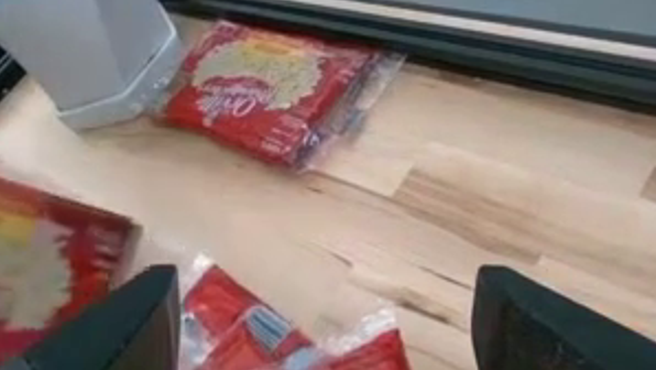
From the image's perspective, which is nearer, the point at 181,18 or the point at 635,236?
the point at 635,236

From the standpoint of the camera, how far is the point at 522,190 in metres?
0.38

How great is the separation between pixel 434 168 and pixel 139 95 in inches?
9.95

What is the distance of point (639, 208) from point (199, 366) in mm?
226

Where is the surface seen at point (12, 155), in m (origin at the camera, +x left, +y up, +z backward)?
(0.271, 0.026, -0.590)

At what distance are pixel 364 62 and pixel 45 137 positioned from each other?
291 millimetres

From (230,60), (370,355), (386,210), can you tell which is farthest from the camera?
(230,60)

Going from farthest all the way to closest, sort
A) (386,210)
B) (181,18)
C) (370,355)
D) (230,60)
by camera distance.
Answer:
(181,18), (230,60), (386,210), (370,355)

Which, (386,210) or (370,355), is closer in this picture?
(370,355)

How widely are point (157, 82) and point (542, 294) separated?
1.622 ft

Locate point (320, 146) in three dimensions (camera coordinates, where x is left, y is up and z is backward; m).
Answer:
(0.006, 0.025, -0.455)

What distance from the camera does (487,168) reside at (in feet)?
1.31

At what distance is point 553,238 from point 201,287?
0.19 m

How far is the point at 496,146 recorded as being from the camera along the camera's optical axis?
406 millimetres

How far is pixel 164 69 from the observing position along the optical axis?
558 millimetres

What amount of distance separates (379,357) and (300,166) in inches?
6.93

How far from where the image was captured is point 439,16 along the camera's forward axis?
0.48m

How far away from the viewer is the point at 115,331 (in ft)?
0.26

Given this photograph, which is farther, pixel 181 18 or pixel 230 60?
pixel 181 18

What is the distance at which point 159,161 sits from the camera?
50.9 cm

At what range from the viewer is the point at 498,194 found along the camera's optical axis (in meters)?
0.39

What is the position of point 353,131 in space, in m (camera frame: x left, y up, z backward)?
(-0.015, 0.034, -0.454)

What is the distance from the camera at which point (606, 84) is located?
38.7cm
